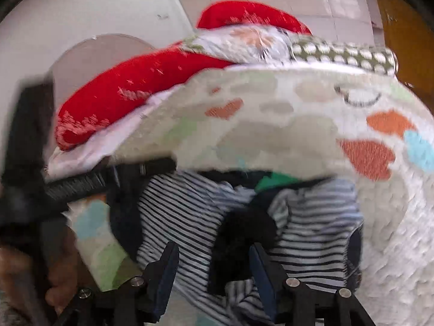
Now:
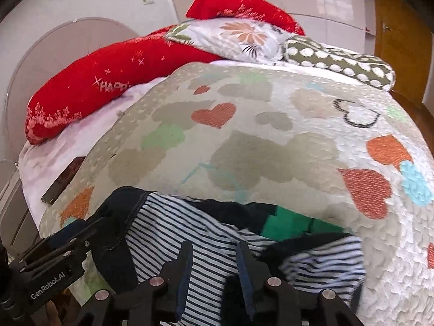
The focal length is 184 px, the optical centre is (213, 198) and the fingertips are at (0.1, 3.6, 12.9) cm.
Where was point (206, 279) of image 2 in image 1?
[202, 233]
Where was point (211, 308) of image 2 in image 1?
[203, 261]
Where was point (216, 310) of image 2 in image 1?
[207, 262]
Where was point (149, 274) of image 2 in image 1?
[155, 234]
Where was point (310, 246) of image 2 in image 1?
[298, 188]
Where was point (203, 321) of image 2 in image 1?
[195, 273]
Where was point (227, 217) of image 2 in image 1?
[225, 180]
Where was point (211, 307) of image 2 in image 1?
[203, 260]
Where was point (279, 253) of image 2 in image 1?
[268, 197]
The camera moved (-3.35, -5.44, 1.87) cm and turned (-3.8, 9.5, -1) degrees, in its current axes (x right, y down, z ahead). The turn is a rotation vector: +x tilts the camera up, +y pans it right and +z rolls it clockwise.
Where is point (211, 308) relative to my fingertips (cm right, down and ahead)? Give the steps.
In image 1: (203, 261)
Lens distortion: too large to triangulate
Depth ≈ 15.1 cm
Right of the camera ≈ -0.1 cm
Down from the camera ≈ 10.3 cm
From the fingertips = (right, down, depth) - fingertips = (-0.1, 10.3, 15.1) - (0.1, 3.6, 12.9) = (-0.2, 6.7, 2.2) cm
Between the fingers? no
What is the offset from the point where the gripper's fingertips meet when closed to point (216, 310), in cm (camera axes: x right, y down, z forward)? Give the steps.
In image 1: (207, 262)
Lens distortion: too large to triangulate
Depth ≈ 14.9 cm
Right of the camera ≈ 0.3 cm
Down from the camera ≈ 10.4 cm
From the fingertips = (right, down, depth) - fingertips = (0.3, 10.4, 14.9) - (0.1, 3.6, 12.9) = (0.2, 6.8, 2.0) cm
Between the fingers? no
